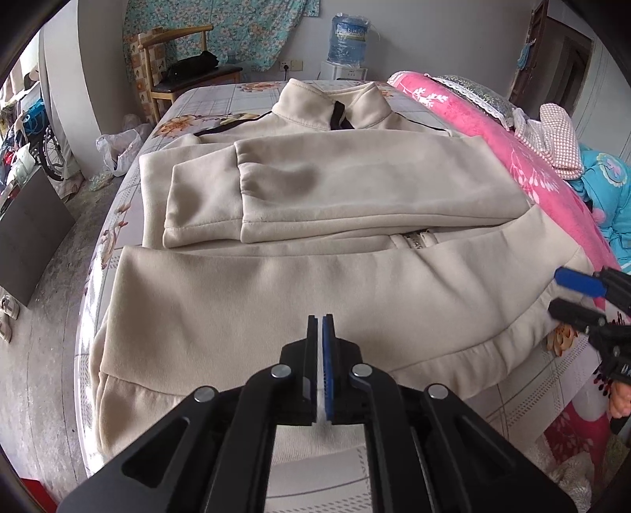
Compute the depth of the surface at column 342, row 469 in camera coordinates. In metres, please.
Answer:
0.096 m
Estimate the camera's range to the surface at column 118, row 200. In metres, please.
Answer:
0.200 m
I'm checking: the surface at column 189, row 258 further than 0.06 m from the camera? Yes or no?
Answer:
yes
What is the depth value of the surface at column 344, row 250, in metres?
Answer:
0.164 m
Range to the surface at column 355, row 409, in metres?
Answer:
0.064 m
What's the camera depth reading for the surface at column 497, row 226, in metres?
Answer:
0.202 m
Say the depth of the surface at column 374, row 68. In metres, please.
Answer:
1.370 m
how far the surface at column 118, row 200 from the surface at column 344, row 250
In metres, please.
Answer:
0.255 m
